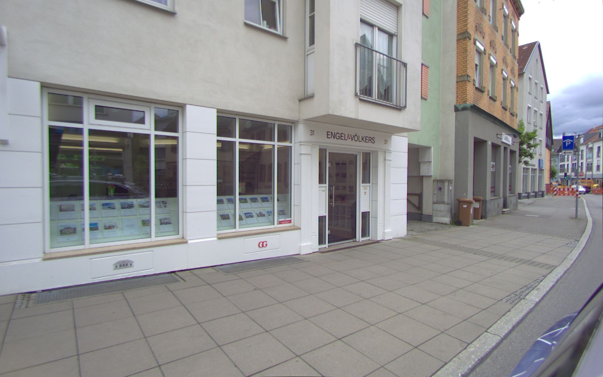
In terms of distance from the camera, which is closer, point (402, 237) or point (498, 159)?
point (402, 237)

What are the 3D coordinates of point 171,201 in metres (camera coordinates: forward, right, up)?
(5.45, -2.20, -0.28)

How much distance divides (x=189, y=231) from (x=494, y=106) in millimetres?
14109

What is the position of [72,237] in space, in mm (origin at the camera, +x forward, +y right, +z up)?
(4313, -3110, -706)

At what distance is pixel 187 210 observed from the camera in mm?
4954

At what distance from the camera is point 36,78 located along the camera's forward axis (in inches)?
149

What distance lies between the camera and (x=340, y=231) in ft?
30.5

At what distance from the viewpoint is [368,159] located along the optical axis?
804 centimetres

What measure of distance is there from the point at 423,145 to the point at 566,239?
16.1ft

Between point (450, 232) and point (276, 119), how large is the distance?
6114 millimetres

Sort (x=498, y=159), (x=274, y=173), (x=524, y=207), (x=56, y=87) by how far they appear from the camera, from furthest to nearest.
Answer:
(x=524, y=207)
(x=498, y=159)
(x=274, y=173)
(x=56, y=87)

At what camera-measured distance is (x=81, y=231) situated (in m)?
4.38

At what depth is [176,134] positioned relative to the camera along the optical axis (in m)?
4.99

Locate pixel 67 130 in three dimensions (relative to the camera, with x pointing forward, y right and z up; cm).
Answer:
(414, -305, 69)

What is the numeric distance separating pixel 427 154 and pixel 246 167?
6.99 meters

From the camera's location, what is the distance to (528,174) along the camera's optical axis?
1200 inches

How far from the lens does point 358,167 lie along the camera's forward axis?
9420 mm

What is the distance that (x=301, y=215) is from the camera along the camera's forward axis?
6.31 meters

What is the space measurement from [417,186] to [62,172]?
40.8 feet

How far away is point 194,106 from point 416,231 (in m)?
7.19

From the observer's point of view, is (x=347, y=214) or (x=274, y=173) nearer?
(x=274, y=173)

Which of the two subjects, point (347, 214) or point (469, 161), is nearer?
point (347, 214)

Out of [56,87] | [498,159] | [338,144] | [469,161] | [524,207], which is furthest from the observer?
[524,207]
